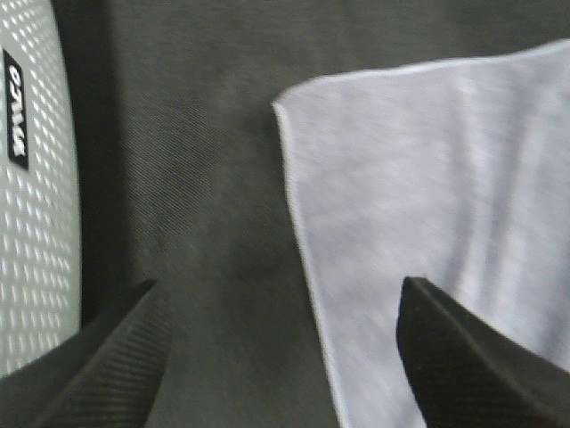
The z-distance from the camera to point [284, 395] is 27.6 cm.
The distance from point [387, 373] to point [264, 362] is 7.9 cm.
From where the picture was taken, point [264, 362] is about 28.1 cm away.
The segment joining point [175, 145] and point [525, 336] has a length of 27.1 cm.
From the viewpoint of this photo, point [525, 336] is 29.1 cm away.
